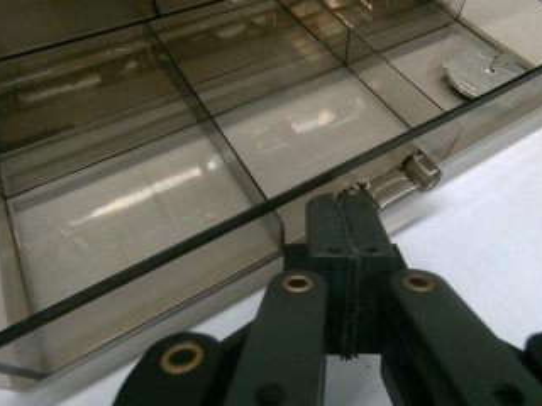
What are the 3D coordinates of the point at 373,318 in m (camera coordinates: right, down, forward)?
(0.021, 0.023, 0.073)

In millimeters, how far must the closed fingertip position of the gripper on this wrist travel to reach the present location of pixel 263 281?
27

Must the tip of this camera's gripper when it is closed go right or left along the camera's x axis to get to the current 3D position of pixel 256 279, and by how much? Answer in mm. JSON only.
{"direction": "left", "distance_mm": 22}

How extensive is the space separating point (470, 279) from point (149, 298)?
0.306 feet

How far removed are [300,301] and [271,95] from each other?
0.399 feet

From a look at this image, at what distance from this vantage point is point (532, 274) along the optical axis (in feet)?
0.36

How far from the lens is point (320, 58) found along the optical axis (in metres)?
0.18

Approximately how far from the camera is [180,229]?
0.383 feet

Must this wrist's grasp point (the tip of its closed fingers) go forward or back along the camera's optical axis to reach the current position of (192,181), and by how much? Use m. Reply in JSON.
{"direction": "forward", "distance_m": 0.020}

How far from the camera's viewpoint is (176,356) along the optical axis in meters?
0.06

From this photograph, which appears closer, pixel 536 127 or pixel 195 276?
pixel 195 276

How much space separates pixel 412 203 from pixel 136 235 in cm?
9.2

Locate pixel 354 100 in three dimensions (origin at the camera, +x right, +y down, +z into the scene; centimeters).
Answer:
(3.7, -4.6, 16.1)

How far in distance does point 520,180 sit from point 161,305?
0.13 meters

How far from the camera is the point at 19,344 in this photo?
0.254ft

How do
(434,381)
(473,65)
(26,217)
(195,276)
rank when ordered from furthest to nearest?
(473,65)
(26,217)
(195,276)
(434,381)

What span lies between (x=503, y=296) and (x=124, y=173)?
13.3 centimetres

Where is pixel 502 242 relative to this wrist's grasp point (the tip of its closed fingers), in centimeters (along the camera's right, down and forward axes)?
(5.9, 0.6, 0.4)

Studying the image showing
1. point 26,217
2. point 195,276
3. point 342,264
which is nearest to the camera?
point 342,264

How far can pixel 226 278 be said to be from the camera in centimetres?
10.2

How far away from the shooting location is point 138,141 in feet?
0.50

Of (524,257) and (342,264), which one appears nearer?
(342,264)

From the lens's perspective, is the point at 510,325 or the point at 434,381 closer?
the point at 434,381

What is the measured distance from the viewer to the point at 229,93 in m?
0.17

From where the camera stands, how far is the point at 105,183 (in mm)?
133

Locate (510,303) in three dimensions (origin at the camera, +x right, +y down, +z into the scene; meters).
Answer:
(0.072, 0.031, 0.105)
